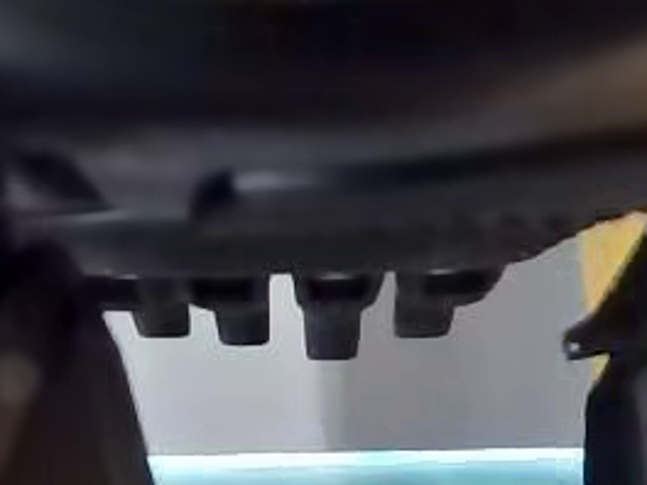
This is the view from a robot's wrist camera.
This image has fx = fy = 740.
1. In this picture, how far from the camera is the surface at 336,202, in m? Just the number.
0.066
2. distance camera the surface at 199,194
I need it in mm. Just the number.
63
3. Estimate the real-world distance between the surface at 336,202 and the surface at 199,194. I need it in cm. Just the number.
1.2
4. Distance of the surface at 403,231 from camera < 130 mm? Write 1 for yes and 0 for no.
1
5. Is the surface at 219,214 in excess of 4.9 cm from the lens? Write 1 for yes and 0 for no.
1
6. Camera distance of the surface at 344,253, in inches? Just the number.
3.0
